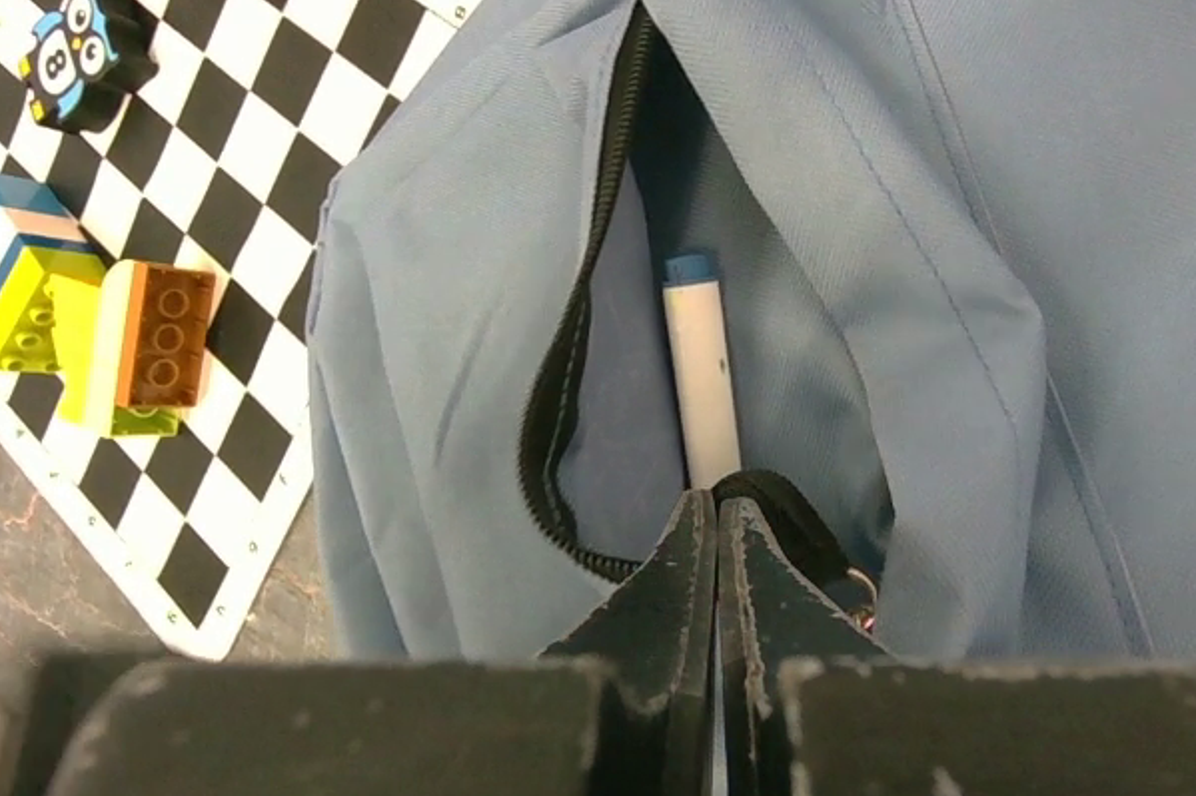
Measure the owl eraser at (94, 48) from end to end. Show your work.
Actual size ≈ 7.7 cm
Opposite edges: (34, 117), (137, 1)
Size in the image = √((137 − 34)² + (117 − 1)²) = 155 px
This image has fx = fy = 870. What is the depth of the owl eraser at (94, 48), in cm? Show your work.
Distance from the camera = focal length × actual size ÷ size in the image = 870 × 7.7 ÷ 155 = 43.2 cm
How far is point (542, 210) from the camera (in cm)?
21.5
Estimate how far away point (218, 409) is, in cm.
39.3
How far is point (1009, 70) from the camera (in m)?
0.17
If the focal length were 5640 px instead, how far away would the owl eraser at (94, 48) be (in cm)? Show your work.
Distance from the camera = focal length × actual size ÷ size in the image = 5640 × 7.7 ÷ 155 = 280.2 cm
